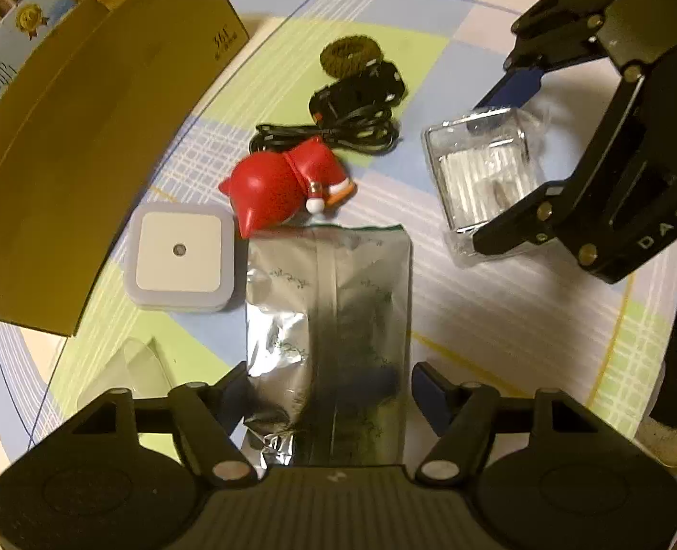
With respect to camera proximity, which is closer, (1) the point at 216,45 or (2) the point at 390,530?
(2) the point at 390,530

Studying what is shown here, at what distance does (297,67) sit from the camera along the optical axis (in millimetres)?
264

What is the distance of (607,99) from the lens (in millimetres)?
185

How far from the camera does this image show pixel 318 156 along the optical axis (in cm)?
18.9

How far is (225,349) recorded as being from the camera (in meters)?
0.203

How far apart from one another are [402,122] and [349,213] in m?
0.075

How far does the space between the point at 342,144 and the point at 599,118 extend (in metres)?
0.187

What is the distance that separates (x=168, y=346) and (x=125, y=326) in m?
0.050

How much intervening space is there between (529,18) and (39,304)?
37.0 cm

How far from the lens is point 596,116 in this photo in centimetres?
18.3

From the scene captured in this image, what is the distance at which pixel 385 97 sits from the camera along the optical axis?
21.6 cm

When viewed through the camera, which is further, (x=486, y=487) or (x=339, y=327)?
(x=339, y=327)

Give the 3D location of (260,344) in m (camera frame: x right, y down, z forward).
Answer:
(-0.031, 0.027, 0.135)

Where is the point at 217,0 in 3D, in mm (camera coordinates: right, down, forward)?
(-108, -246, 236)

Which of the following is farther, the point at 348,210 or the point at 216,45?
the point at 216,45

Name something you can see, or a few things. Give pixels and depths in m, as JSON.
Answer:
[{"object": "silver foil pouch", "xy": [329, 304], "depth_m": 0.139}, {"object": "checked table", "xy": [513, 313], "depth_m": 0.167}]

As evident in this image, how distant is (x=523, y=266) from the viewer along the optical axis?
17.2 centimetres

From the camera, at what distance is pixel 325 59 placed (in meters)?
0.238
